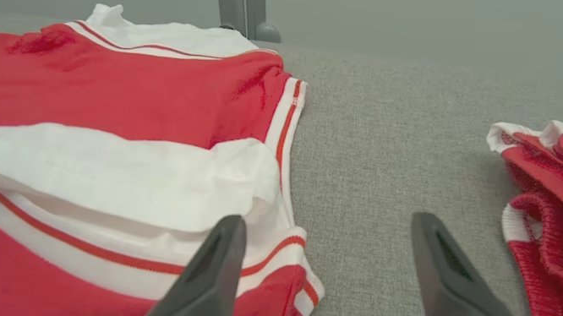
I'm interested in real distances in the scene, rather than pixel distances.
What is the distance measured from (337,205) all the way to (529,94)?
0.203 metres

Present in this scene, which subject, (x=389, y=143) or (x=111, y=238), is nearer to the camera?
(x=111, y=238)

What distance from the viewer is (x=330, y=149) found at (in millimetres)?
243

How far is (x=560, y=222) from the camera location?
0.571ft

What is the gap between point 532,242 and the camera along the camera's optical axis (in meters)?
0.187

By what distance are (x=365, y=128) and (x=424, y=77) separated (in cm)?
8.9

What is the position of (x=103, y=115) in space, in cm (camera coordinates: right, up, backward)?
(-10.2, 2.4, -24.8)

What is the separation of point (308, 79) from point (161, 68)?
100mm

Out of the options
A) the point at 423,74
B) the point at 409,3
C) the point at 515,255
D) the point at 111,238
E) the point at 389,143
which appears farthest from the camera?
the point at 409,3

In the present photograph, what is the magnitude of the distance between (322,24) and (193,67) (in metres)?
0.396

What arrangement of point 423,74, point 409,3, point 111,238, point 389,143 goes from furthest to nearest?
point 409,3 > point 423,74 > point 389,143 > point 111,238

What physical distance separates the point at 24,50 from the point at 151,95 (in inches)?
4.14

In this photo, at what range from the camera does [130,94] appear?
0.864 feet

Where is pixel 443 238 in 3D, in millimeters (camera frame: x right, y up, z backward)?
(37, -18, -91)

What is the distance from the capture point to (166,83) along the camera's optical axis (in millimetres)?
271

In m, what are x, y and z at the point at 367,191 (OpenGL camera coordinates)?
(0.046, -0.018, -0.220)

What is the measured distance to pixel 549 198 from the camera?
0.182m

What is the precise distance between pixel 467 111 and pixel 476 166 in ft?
0.195

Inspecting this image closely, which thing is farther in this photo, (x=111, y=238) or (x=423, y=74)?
(x=423, y=74)

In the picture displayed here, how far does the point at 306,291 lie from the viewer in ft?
0.531

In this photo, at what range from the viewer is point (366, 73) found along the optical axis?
31.5 cm

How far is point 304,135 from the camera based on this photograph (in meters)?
0.252

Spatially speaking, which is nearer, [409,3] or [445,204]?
[445,204]
